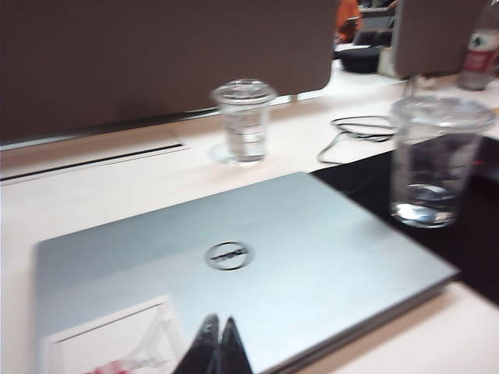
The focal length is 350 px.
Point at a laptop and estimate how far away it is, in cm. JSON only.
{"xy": [281, 255], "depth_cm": 32.7}
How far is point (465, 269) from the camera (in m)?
0.330
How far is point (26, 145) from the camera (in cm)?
64.7
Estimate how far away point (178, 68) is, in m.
0.691
